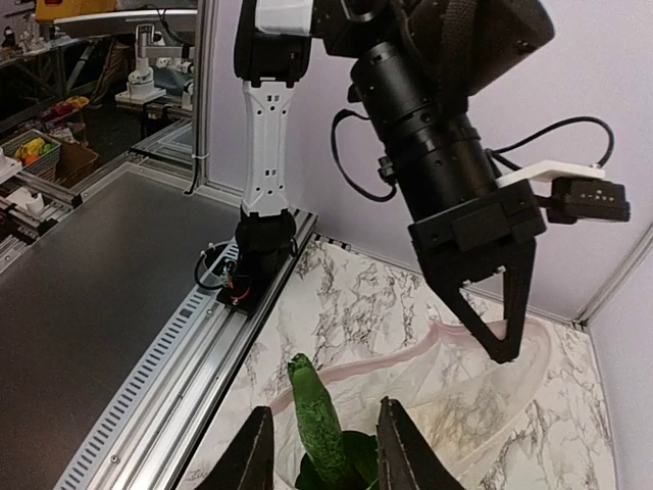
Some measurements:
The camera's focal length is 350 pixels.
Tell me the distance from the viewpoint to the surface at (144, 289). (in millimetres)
Looks like 549 millimetres.
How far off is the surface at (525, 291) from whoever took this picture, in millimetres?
I'd say 175 millimetres.
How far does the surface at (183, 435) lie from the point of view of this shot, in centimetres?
Roughly 38.5 centimetres.
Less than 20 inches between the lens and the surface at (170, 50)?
no
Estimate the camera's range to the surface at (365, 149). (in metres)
Maybe 0.662 metres.
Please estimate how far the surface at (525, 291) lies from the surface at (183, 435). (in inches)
roughly 16.6 inches
